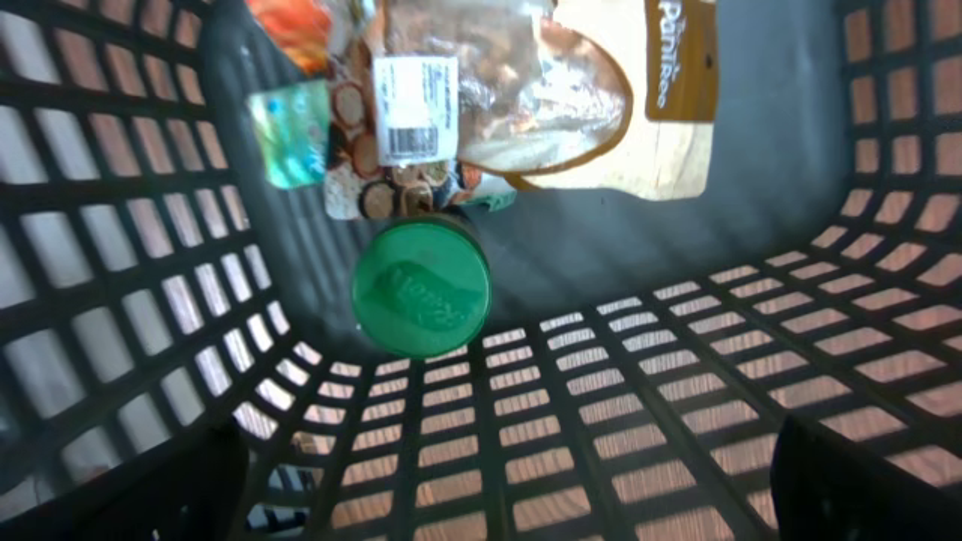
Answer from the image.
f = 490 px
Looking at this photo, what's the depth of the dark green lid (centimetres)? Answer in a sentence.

From where the picture was taken, the dark green lid is about 22.5 cm away.

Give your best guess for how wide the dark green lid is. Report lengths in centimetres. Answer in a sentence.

To grasp the dark green lid, the gripper must open about 6.4 cm.

